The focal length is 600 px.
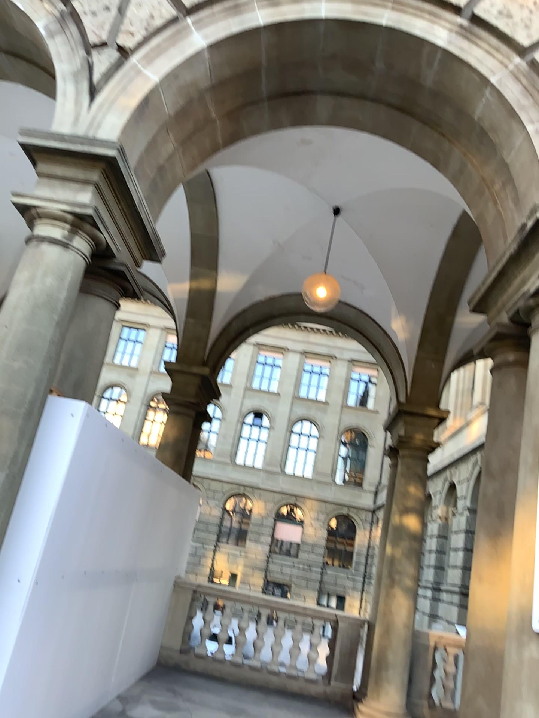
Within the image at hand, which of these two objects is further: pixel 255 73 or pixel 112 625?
pixel 112 625

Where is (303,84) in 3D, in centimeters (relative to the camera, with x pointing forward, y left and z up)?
(442, -26, 198)

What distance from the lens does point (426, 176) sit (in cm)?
475

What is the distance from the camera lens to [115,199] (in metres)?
3.75

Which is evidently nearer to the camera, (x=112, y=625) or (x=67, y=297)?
(x=67, y=297)

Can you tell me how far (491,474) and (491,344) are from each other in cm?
86

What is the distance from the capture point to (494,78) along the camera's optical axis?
3625 mm

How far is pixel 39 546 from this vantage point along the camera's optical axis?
3.22 m

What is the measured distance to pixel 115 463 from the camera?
4.27 meters

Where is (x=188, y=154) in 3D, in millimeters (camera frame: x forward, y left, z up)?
(4578, 617, 1513)

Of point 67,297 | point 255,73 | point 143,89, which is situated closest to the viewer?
point 67,297

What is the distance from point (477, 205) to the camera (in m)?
4.36

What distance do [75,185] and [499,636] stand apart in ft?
11.3

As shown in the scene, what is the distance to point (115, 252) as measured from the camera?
3.85m

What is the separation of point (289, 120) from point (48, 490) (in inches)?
130

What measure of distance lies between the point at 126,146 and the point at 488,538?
11.2 feet

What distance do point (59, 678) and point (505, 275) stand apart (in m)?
3.87

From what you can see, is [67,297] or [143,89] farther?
[143,89]

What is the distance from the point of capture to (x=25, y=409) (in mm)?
3264

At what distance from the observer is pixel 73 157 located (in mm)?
3592

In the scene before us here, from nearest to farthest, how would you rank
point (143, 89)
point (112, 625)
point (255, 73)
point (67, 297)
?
point (67, 297) → point (143, 89) → point (255, 73) → point (112, 625)

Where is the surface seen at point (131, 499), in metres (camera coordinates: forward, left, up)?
(4.80, 1.10, -1.19)

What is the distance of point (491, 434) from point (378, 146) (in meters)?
2.43
